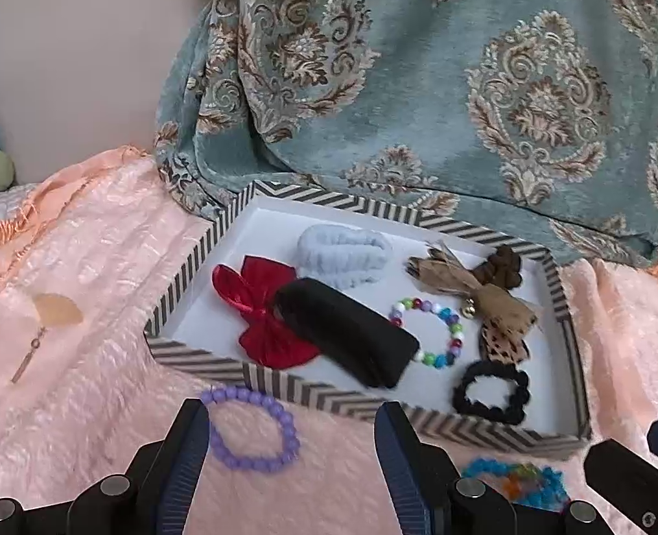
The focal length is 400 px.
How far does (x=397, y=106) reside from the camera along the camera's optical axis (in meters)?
0.447

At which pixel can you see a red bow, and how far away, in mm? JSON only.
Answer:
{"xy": [270, 308], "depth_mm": 296}

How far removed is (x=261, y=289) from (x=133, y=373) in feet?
0.393

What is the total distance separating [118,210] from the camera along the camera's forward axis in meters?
0.424

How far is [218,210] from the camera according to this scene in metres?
0.430

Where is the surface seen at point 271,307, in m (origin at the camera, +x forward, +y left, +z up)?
(0.295, 0.042, -0.030)

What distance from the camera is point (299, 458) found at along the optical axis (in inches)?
9.06

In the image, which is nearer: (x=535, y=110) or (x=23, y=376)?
(x=23, y=376)

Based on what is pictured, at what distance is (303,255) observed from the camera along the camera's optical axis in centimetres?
32.8

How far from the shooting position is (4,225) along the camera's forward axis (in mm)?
383

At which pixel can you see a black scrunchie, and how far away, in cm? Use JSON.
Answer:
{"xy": [490, 392], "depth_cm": 28.0}

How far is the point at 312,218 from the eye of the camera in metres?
0.431

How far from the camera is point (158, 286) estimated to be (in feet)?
1.022

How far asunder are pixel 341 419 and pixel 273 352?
0.068 meters

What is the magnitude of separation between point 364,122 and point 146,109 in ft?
1.032

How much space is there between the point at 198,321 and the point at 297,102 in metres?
0.298

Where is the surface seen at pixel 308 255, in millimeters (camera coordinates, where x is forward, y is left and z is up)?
(324, 16, 10)

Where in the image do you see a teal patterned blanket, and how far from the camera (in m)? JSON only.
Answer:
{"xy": [458, 55], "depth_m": 0.417}

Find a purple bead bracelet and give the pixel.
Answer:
[253, 431]

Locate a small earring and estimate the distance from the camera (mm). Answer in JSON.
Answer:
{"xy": [26, 356], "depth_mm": 262}

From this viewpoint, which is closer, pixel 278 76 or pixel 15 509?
pixel 15 509

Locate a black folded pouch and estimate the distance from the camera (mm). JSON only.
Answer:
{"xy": [347, 337], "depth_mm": 277}
